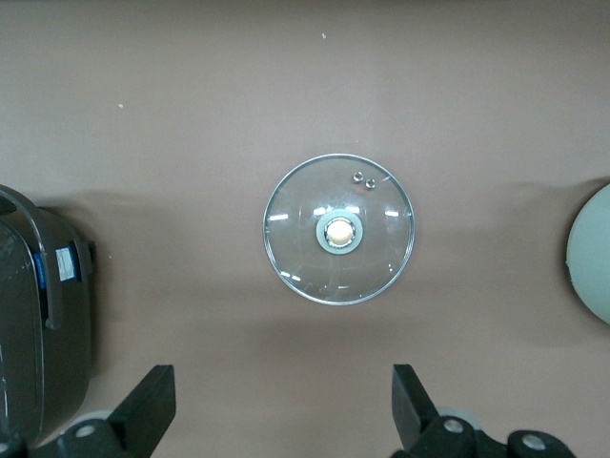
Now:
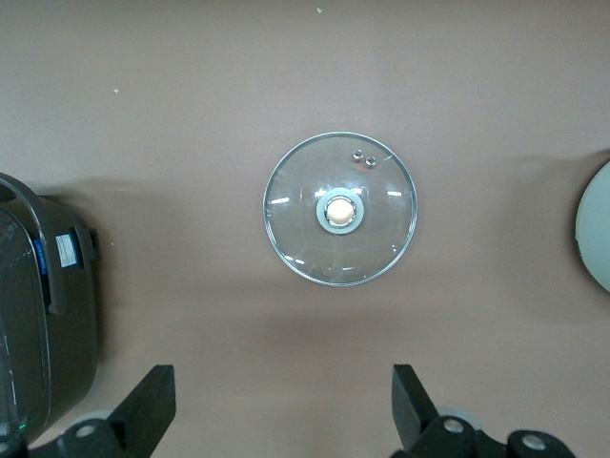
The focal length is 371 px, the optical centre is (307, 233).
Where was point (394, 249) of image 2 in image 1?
[390, 269]
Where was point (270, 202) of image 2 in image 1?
[269, 220]
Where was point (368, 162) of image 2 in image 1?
[368, 184]
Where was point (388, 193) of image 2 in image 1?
[386, 214]
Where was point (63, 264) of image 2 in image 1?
[61, 278]
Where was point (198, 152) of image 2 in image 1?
[200, 168]
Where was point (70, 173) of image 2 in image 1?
[70, 185]
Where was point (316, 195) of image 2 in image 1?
[315, 213]
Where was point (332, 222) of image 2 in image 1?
[331, 243]
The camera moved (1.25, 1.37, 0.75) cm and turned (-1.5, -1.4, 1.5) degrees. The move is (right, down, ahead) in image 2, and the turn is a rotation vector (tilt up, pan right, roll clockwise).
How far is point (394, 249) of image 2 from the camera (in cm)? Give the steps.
Match in image 1: (390, 269)
Lens distortion: small
With the camera's turn undone = (390, 269) rotated by (1.5, 1.4, -1.5) degrees = (400, 257)
Disparity in y = 257 − 249 = 8 px, too small to triangulate
Depth by eye ≈ 58.1 cm
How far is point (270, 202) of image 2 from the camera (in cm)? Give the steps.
Match in image 1: (269, 220)
Lens distortion: small
With the camera's turn undone = (269, 220) rotated by (1.5, 1.4, -1.5) degrees = (278, 211)
Disparity in y = 211 − 202 = 9 px, too small to triangulate
Depth by eye ≈ 58.3 cm
